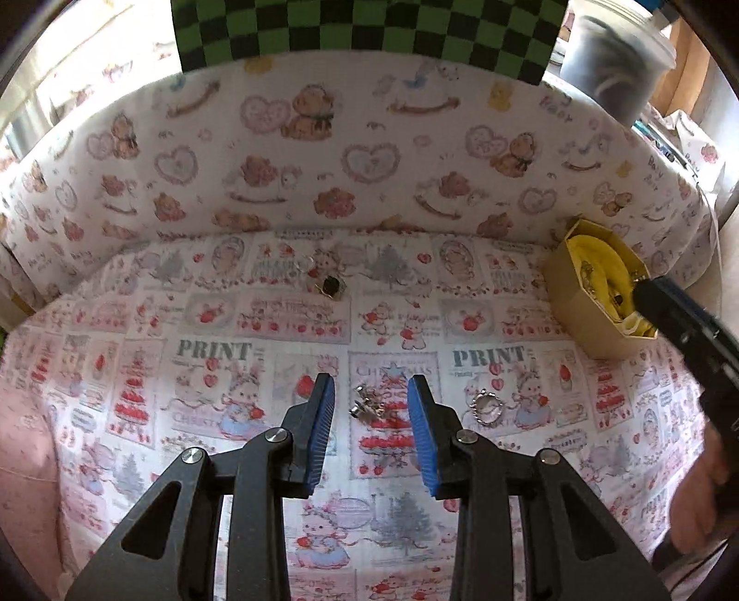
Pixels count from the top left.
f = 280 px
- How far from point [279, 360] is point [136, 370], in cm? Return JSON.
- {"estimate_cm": 10.8}
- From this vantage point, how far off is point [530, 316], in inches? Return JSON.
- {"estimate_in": 7.3}
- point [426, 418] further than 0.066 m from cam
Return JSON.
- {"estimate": true}
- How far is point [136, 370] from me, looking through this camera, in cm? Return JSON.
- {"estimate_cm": 14.3}
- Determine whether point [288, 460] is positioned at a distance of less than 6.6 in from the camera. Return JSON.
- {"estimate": true}
